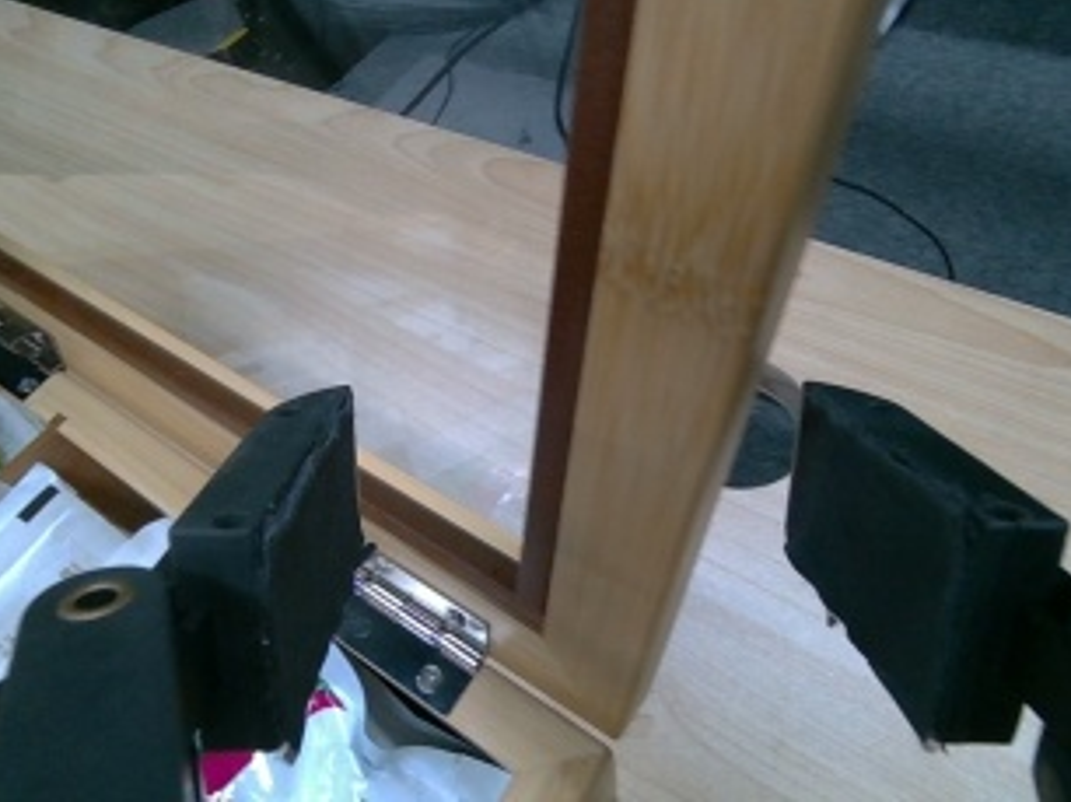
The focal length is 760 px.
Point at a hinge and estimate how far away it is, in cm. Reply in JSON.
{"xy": [411, 632], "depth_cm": 14.6}
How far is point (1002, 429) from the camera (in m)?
0.232
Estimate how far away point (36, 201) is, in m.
0.357
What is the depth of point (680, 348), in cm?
8.3
